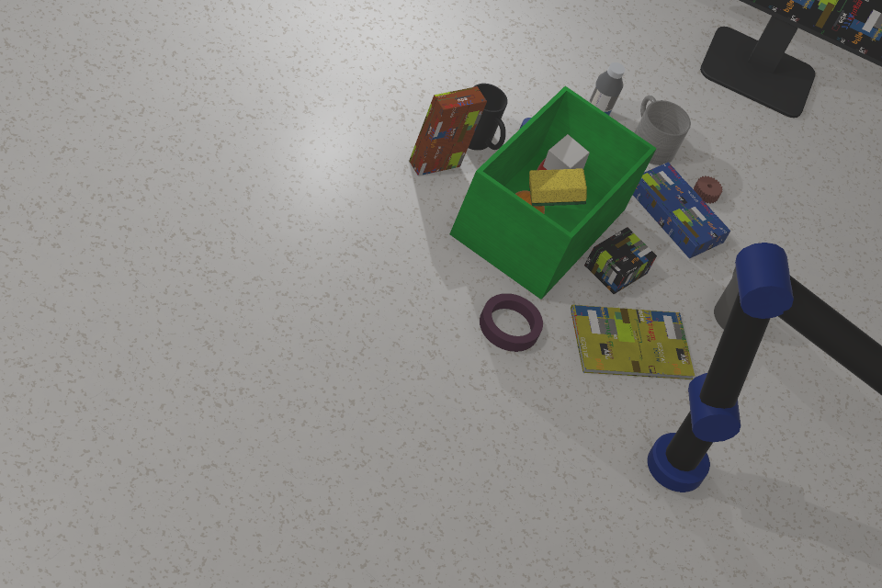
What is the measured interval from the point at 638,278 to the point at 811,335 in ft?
2.132

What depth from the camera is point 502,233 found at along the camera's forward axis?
11.074 feet

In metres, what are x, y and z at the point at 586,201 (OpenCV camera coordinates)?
(0.266, -0.169, 3.587)

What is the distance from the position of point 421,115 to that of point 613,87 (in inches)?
14.32

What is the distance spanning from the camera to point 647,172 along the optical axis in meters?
3.629

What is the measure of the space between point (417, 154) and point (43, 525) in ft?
3.316

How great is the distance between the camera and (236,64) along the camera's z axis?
357.0 centimetres

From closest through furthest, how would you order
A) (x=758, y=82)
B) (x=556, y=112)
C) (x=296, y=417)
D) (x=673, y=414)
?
(x=296, y=417) → (x=673, y=414) → (x=556, y=112) → (x=758, y=82)

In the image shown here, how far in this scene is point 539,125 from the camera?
3495mm

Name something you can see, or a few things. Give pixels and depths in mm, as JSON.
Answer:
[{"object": "gear", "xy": [708, 189], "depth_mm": 3666}]

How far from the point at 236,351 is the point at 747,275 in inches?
33.25

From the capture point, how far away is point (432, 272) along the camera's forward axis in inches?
133.31

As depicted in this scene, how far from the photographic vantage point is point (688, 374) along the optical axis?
11.100 ft

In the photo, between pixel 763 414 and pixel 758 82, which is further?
pixel 758 82

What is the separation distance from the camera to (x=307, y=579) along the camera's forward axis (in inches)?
115.87

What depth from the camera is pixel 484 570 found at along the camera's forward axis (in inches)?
119.58

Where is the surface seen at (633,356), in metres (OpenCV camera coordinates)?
(0.331, 0.106, 3.376)
